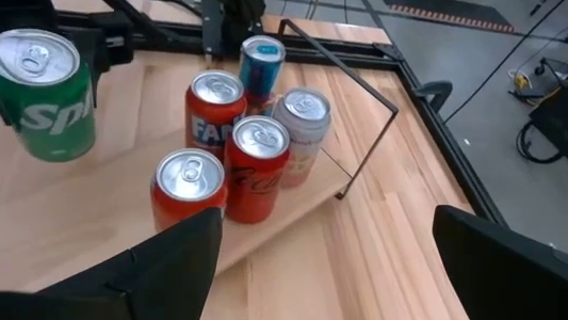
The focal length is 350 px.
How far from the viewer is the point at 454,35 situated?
118.66 inches

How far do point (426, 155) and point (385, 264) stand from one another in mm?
255

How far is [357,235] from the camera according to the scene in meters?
0.484

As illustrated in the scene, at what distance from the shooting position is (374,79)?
0.748m

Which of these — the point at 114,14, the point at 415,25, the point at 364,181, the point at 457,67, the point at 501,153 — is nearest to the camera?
the point at 114,14

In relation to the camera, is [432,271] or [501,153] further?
[501,153]

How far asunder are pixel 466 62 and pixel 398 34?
1.966ft

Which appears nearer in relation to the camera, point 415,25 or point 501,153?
point 501,153

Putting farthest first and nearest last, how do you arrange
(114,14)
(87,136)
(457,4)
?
(457,4), (114,14), (87,136)

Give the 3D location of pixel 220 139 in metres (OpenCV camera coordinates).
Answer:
(-0.070, -0.023, 0.383)

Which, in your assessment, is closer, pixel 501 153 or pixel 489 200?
pixel 489 200

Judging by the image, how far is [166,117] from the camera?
0.552 m

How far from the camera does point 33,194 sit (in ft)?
1.263

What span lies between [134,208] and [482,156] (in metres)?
2.097

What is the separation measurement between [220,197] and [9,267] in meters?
0.220

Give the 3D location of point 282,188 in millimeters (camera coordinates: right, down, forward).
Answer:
(-1, 37, 458)

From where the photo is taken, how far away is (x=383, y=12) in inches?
117.94

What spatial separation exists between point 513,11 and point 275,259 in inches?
179.27

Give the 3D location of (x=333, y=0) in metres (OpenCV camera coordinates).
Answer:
(0.426, -1.373, 2.944)

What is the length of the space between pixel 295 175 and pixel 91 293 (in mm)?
385

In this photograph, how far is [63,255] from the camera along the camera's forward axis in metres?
0.350

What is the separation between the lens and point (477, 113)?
7.511ft

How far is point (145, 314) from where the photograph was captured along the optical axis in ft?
0.213
